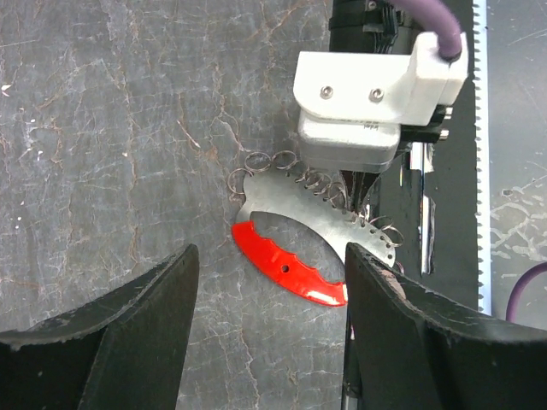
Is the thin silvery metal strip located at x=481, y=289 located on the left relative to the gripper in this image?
No
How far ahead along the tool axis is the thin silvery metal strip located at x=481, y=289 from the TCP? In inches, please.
Something like 2.8 in.
